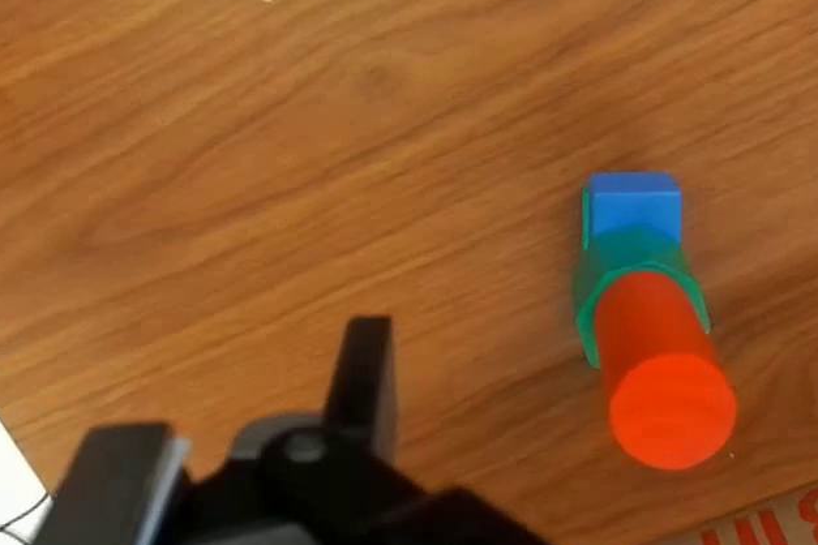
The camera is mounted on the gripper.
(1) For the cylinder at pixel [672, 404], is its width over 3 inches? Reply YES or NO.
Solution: NO
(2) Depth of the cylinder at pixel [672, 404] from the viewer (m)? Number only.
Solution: 0.233
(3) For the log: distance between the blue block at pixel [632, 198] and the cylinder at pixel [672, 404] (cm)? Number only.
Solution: 10.0
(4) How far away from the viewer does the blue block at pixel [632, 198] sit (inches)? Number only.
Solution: 12.5
